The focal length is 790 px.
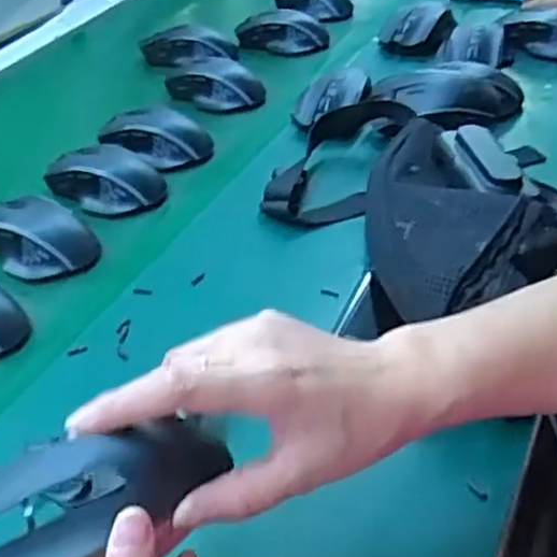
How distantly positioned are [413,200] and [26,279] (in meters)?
0.303

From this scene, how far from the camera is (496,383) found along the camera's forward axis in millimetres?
361

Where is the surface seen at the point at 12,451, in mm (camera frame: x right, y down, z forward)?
(-161, 103, 475)

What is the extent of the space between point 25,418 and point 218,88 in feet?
1.447

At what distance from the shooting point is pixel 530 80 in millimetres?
818

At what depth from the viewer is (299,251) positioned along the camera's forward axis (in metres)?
0.617

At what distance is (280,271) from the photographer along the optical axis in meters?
0.598

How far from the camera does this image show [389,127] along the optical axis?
721 mm

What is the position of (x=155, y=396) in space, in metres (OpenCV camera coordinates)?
(-0.049, 0.046, 0.313)

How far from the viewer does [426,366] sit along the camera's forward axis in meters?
0.351

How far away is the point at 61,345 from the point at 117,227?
0.154 meters

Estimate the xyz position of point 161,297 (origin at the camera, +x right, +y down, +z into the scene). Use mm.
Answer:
(-86, 13, 577)

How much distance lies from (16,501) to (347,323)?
29.9cm

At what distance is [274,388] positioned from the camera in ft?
1.066

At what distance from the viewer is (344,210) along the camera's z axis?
2.135 ft

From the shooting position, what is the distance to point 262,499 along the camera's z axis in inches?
13.07
